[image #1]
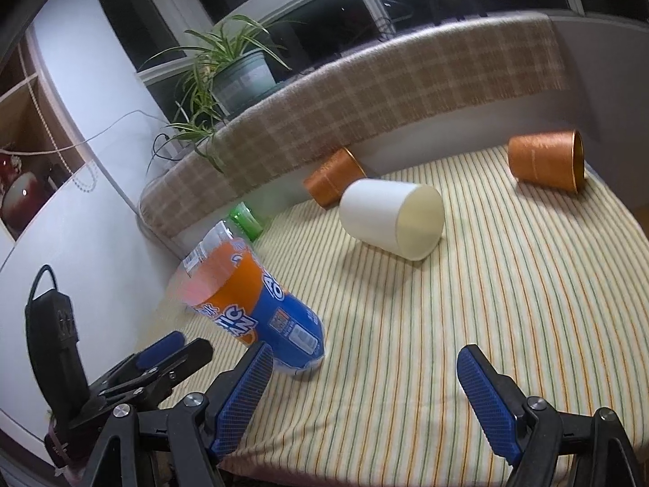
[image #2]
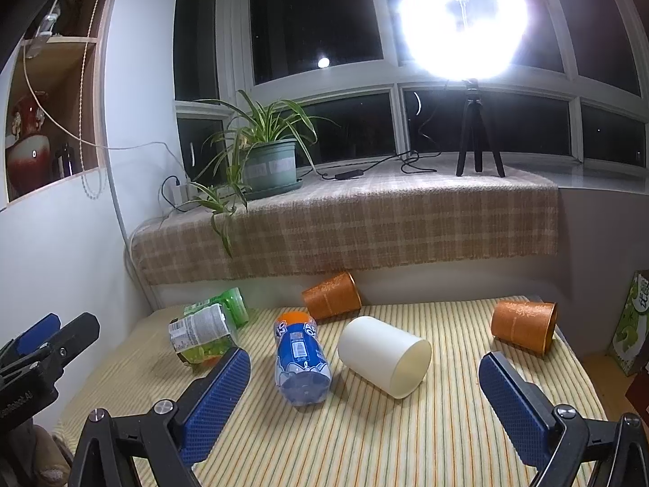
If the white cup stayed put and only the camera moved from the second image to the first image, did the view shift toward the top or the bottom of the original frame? the bottom
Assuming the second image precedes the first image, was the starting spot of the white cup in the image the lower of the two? yes
